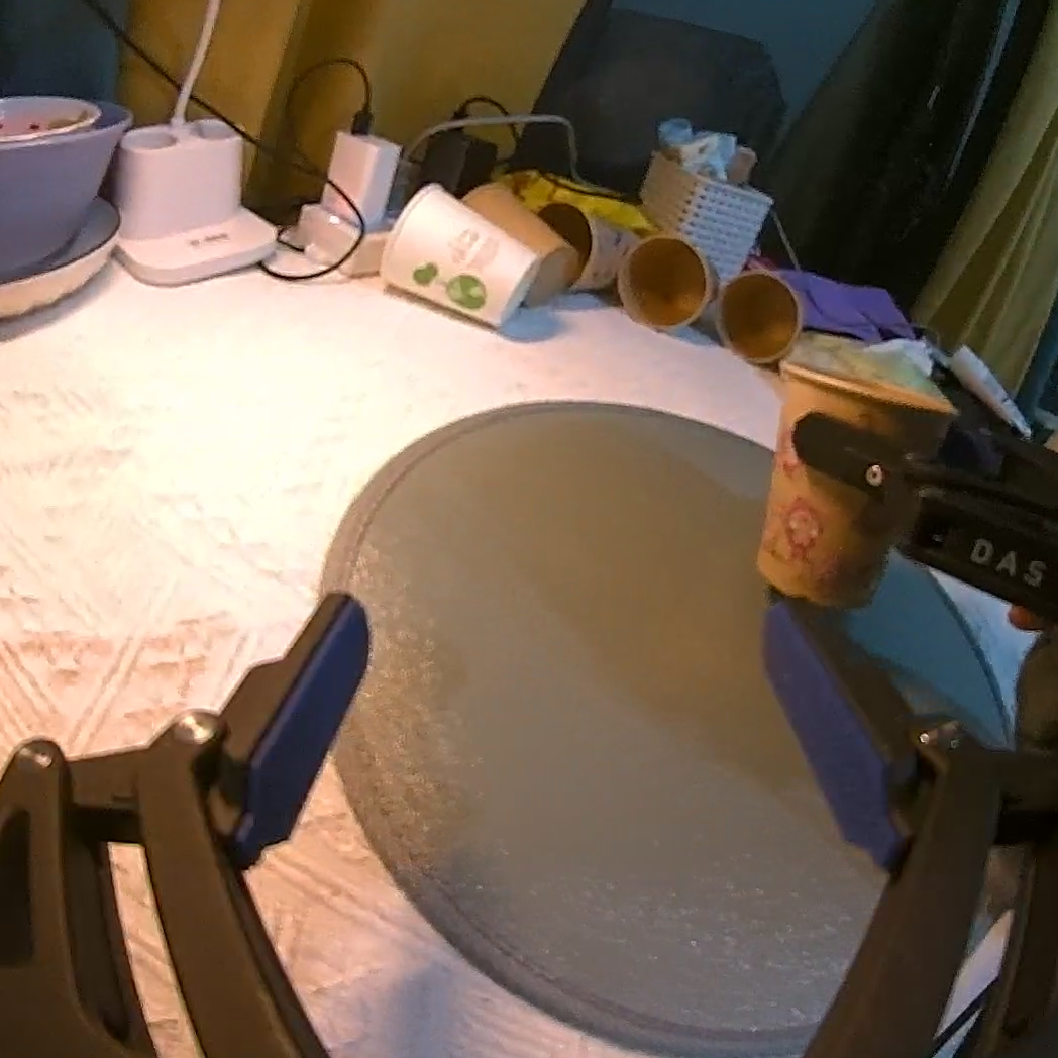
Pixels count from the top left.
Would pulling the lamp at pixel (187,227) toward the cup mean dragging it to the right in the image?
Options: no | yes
yes
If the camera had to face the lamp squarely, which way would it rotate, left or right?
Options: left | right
left
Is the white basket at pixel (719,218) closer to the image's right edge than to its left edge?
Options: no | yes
yes
